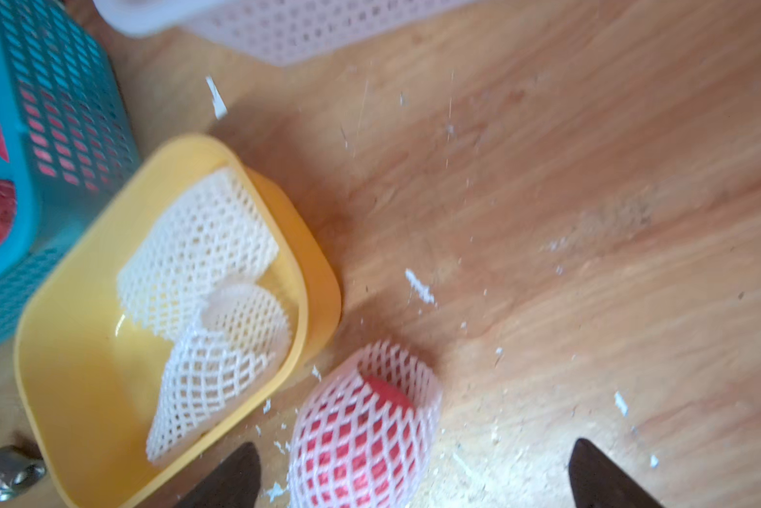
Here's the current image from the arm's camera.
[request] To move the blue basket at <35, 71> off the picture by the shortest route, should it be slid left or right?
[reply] Left
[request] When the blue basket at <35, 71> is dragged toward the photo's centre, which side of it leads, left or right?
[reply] Right
